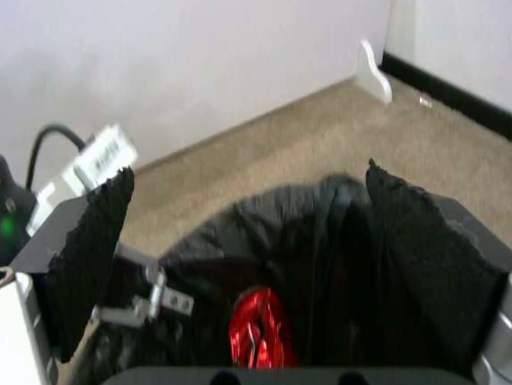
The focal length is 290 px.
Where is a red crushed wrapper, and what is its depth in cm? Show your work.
Pixel: (258, 327)
Endpoints: (228, 331), (288, 326)
Size in pixels = sqrt((288 - 228)**2 + (331 - 326)**2) = 60 px
True size ~ 5.1 cm
Distance = focal length * true size / size in pixels = 290 * 5.1 / 60 = 24.6 cm
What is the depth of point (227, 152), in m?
0.814
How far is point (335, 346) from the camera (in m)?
0.210
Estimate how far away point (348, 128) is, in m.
0.811
